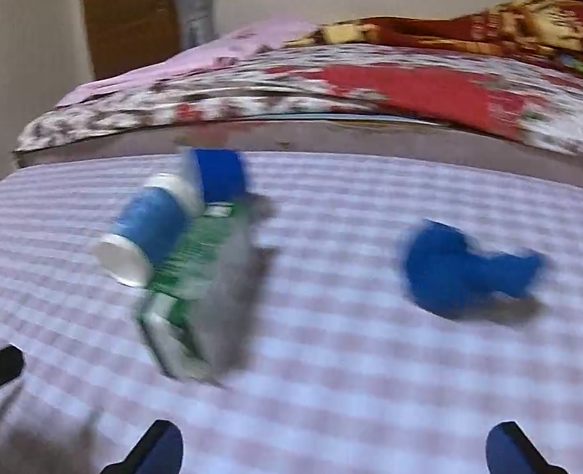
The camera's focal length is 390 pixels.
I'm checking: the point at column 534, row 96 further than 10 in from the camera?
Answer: Yes.
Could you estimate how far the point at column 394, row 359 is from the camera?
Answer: 212 mm or so.
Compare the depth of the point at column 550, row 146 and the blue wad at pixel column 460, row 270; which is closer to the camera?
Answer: The blue wad at pixel column 460, row 270, by the look of it.
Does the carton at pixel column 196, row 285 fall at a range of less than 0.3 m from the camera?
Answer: Yes.
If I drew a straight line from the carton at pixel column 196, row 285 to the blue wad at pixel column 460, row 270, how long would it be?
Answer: Just about 155 mm.
